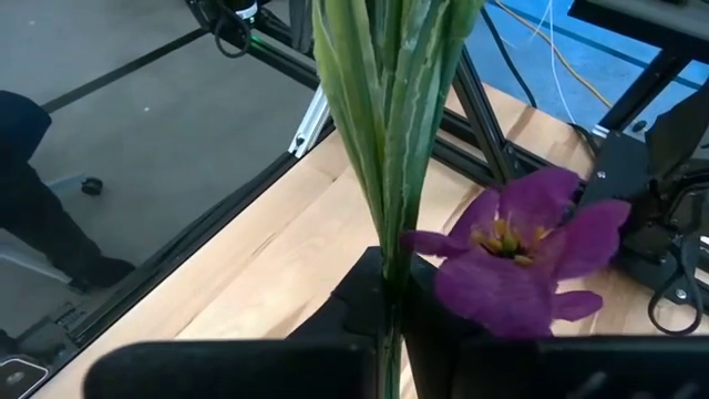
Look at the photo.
How far into the scene is the purple flower at (520, 249), counting from the camera (cm)? No need to be exact. Reply in plain English.
=> The camera is separated from the purple flower at (520, 249) by 8 centimeters.
Homework: in the wrist camera image, how far above or below the gripper axis is the purple flower at (520, 249) (cm)? No need to be exact. Reply in plain English.
=> To bring the jaws onto the purple flower at (520, 249) vertically in the wrist view, the gripper should travel 2 centimeters up.
Which side would I find the purple flower at (520, 249) on relative to my fingers, left or right? Reply in plain English.
=> The lateral correction needed for the purple flower at (520, 249) is to the right.
